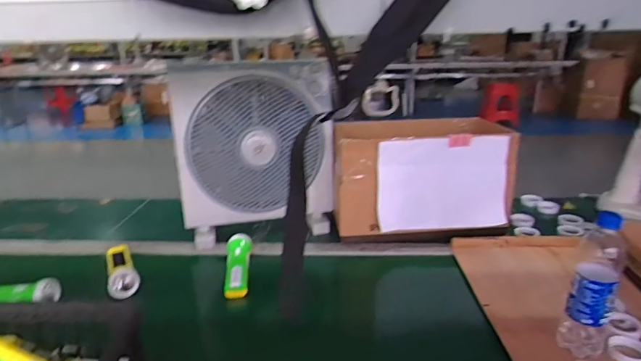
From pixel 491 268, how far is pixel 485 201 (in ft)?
0.652

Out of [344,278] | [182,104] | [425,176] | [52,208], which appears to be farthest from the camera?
[52,208]

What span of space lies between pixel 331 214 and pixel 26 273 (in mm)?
747

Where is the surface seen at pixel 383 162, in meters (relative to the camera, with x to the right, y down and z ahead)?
(0.188, -0.056, 1.275)

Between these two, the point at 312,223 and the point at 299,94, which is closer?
the point at 299,94

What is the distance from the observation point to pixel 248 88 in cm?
98.2

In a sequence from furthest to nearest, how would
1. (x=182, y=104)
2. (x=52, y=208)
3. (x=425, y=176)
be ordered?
1. (x=52, y=208)
2. (x=425, y=176)
3. (x=182, y=104)

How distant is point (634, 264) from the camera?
865 millimetres

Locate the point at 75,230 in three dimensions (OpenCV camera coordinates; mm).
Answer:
(-747, 151, 1293)

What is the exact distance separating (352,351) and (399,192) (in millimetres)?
478

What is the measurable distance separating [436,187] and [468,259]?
25.3 cm

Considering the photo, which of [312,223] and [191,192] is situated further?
[312,223]

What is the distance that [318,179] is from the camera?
1116mm

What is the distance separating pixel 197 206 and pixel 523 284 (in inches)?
29.95

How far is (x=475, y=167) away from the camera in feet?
3.470

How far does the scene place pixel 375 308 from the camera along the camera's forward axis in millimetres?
1042

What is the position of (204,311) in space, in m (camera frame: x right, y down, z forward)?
(-0.272, 0.308, 1.000)

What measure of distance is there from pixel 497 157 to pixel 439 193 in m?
0.228

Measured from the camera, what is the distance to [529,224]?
1.149m

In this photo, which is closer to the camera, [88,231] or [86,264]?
[86,264]

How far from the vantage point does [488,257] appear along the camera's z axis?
3.256ft

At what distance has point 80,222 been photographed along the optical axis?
51.29 inches

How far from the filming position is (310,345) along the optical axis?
1.110m
